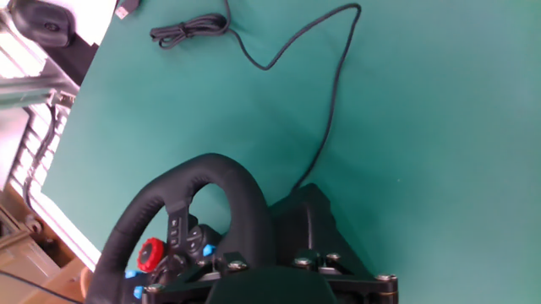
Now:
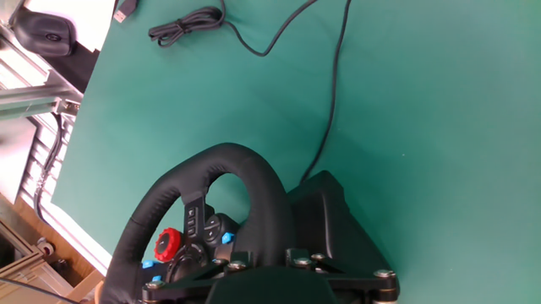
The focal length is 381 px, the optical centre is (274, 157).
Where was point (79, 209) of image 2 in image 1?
[68, 202]
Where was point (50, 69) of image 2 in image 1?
[47, 58]
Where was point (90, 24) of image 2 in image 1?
[91, 16]
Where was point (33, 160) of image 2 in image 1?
[24, 147]
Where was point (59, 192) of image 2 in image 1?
[49, 184]
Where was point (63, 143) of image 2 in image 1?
[56, 133]
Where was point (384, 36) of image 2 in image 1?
[389, 60]
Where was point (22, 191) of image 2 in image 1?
[11, 177]
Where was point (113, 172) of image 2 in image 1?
[105, 168]
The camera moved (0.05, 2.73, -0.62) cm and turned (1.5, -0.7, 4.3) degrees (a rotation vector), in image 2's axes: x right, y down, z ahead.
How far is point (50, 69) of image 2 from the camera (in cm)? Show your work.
In image 1: (47, 58)
Lens distortion: small
Without the rotation = (47, 58) rotated by (-1.5, 0.7, -4.3) degrees = (48, 86)
Parallax in y = 86 - 69 = 17 px
Pixels from centre = 86 - 157 = -71 px
Depth = (focal length × move down - pixels from centre × move ahead) / parallax = (381 × 2.73 - (-71) × (-0.62)) / 17 = (1040.13 - 44.02) / 17 = 996.11 / 17 = 58.6 cm
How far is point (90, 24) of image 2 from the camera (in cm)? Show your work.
In image 1: (91, 16)
Lens distortion: small
Without the rotation = (91, 16) rotated by (-1.5, 0.7, -4.3) degrees = (89, 42)
Parallax in y = 42 - 24 = 18 px
Pixels from centre = 42 - 157 = -115 px
Depth = (focal length × move down - pixels from centre × move ahead) / parallax = (381 × 2.73 - (-115) × (-0.62)) / 18 = (1040.13 - 71.3) / 18 = 968.83 / 18 = 53.8 cm
